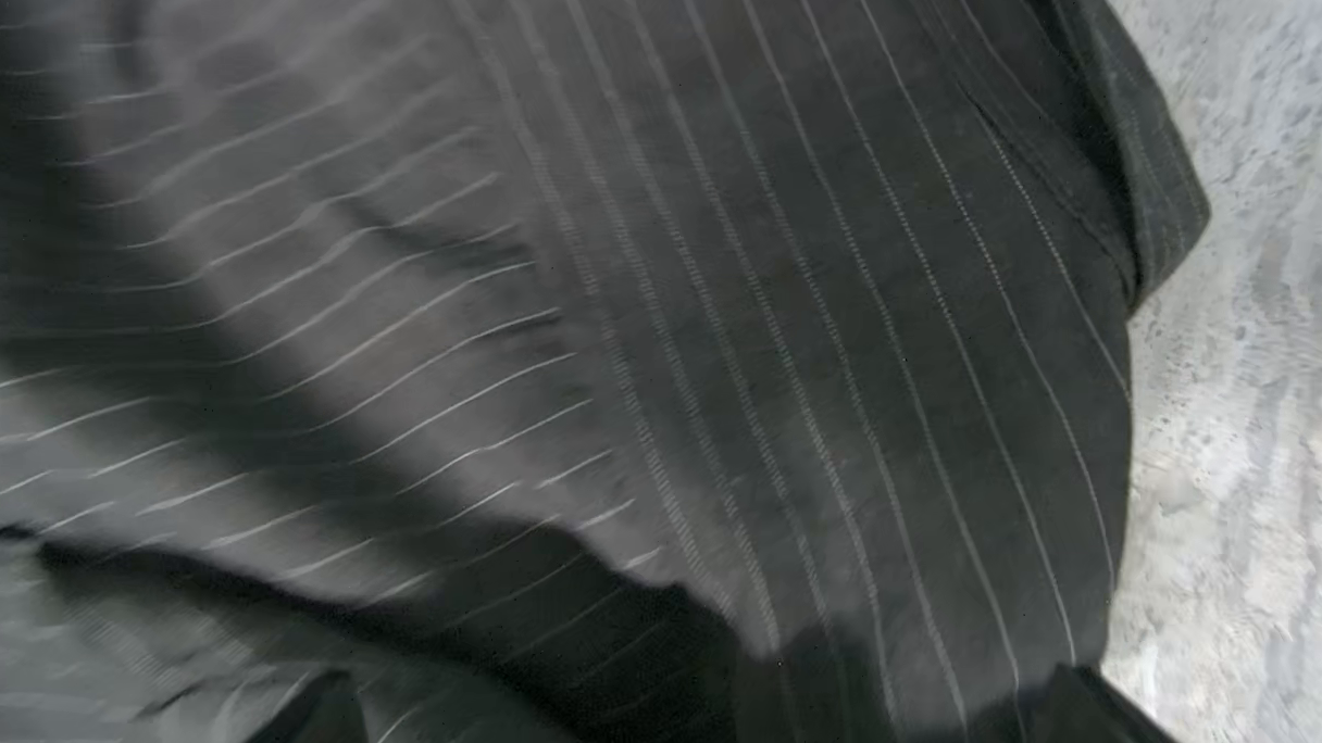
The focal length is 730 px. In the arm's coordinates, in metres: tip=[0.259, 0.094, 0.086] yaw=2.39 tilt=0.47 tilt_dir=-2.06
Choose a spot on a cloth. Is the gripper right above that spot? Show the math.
Cloth: pixel (413, 190)
Where the gripper would land: (725, 528)
Offset right in the picture ≈ -0.078 m
Offset up in the picture ≈ 0.073 m
Picture right, in the arm's axes = (cos(yaw), sin(yaw)) = (cos(2.39), sin(2.39)) = (-0.731, 0.683)
Picture up, in the arm's axes = (-sin(yaw), cos(yaw)) = (-0.683, -0.731)
Move = offset right · picture right + offset up · picture up = -0.078 · (-0.731, 0.683) + 0.073 · (-0.683, -0.731) = (0.007, -0.107) m
Target = tip + move = (0.259, 0.094) + (0.007, -0.107) = (0.266, -0.013) m
Length of the move = √(0.007² + (-0.107)²) = 0.107 m
Lined up (within 0.02 m)? 0.107 ≥ 0.02, so no
